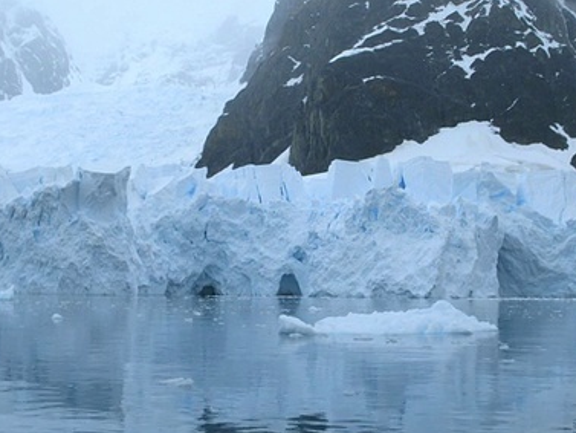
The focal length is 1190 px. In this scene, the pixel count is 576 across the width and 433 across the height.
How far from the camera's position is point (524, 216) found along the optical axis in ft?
120

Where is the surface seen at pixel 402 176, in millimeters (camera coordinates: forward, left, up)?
(40669, -3930, 1363)

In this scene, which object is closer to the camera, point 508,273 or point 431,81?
point 508,273

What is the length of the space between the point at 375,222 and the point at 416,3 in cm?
4482

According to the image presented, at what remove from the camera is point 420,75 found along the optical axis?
2877 inches

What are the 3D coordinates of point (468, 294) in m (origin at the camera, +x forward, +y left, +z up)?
(34.17, -5.18, -2.24)

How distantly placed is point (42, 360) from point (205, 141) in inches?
2506

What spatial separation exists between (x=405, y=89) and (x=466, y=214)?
1512 inches

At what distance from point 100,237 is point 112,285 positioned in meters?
1.40

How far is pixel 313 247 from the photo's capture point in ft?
116

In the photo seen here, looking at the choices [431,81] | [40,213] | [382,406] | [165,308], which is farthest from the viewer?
[431,81]

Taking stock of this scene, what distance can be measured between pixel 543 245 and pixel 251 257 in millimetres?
8910

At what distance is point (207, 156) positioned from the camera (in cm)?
7554

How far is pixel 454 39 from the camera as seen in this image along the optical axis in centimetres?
7511

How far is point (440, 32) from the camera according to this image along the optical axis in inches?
2966

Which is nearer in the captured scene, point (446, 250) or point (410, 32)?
point (446, 250)

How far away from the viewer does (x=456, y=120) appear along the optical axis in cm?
7137

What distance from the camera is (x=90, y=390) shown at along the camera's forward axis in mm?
11411

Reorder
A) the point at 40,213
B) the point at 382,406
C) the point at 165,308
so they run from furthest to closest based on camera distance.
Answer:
1. the point at 40,213
2. the point at 165,308
3. the point at 382,406

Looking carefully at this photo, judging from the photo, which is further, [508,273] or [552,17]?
[552,17]

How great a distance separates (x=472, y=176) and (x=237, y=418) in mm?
30605

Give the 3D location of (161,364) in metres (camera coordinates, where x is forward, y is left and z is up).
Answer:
(13.84, 1.48, -1.73)

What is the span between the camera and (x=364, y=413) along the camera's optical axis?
401 inches
